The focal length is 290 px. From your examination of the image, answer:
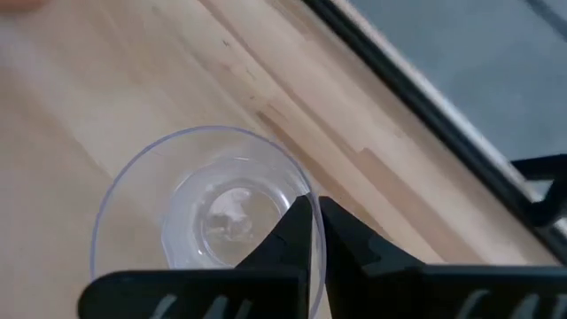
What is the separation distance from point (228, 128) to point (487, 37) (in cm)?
144.3

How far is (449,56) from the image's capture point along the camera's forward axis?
1260mm

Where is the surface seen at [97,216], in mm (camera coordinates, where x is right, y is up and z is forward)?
(-210, -62, 310)

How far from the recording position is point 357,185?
334mm

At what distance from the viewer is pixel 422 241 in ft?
1.081

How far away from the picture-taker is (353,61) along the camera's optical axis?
35.4cm

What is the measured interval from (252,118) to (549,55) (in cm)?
160.2

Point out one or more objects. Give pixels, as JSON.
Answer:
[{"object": "clear glass mug", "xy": [213, 213]}]

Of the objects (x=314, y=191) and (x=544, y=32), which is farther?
(x=544, y=32)

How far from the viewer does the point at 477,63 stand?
4.128ft

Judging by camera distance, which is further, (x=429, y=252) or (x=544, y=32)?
(x=544, y=32)

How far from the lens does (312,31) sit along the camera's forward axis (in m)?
0.356

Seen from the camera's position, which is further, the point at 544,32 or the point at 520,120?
the point at 544,32

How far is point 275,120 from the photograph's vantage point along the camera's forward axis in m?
0.339

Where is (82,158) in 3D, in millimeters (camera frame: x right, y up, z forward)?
(-234, 2, 320)

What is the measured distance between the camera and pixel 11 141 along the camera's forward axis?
31.9 cm

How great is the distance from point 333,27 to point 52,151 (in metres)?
0.360

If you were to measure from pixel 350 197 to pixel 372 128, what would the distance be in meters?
0.086
